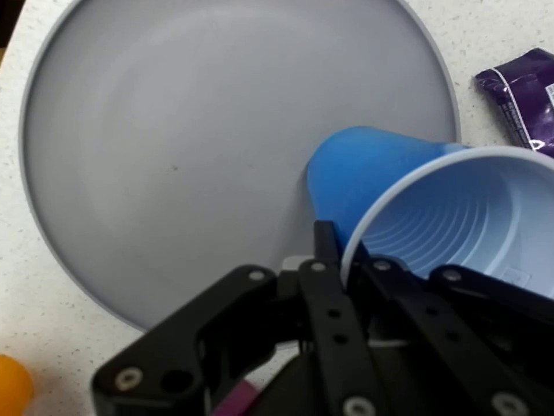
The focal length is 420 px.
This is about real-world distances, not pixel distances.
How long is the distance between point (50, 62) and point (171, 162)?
0.287 ft

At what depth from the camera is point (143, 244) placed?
282 mm

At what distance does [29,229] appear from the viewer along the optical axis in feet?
0.90

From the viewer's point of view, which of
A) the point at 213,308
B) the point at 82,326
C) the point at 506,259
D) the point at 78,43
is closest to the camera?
the point at 213,308

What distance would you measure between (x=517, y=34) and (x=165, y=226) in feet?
0.80

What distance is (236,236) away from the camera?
28.6 centimetres

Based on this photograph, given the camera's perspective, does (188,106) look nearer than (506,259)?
No

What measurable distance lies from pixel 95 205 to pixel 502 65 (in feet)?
0.86

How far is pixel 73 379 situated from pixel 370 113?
301 mm

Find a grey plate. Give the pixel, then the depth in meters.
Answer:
(181, 115), 0.251 meters

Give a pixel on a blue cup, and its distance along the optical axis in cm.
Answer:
(372,168), 16.4 cm

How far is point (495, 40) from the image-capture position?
10.00 inches

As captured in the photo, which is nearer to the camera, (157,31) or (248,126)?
(157,31)

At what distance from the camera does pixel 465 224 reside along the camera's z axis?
0.649 ft

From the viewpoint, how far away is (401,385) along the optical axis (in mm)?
86

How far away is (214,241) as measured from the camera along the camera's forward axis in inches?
11.26

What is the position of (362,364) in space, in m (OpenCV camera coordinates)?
(0.016, 0.030, 0.081)

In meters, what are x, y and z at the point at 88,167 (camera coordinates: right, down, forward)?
(-0.117, -0.025, 0.255)

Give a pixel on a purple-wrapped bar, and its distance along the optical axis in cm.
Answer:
[539, 122], 25.0 cm

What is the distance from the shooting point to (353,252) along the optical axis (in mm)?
139
